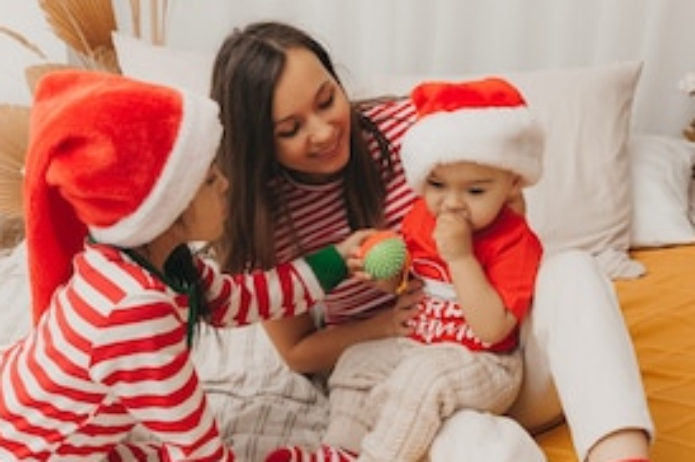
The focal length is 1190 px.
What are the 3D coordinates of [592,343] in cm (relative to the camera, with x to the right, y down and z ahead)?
(30, 14, 144)

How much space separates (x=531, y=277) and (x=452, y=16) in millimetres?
1230

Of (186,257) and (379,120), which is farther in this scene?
(379,120)

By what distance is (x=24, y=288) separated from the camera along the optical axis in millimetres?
2246

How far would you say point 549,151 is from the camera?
2.28m

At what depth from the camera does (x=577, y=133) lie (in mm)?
2292

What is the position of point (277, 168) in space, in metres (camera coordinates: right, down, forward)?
(-0.10, -0.09, 1.72)

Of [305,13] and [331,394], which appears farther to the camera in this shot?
[305,13]

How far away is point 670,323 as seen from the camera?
1.98 m

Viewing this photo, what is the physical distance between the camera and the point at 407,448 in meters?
1.51

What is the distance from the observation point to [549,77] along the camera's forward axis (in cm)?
235

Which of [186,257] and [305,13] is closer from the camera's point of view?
[186,257]

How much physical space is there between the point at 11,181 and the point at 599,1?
1.34 metres

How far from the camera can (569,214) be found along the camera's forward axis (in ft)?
7.34

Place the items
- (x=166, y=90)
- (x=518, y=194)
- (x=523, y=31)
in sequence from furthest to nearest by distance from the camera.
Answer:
(x=523, y=31)
(x=518, y=194)
(x=166, y=90)

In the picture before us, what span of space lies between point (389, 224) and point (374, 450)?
16.7 inches

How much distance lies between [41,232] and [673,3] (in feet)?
5.72

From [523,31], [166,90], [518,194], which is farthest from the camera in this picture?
[523,31]

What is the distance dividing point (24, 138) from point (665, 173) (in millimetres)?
1337

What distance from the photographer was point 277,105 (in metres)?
1.61

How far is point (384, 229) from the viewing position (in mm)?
1824

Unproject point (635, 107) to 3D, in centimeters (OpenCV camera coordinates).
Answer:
(67, -29, 273)

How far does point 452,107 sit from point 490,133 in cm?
7
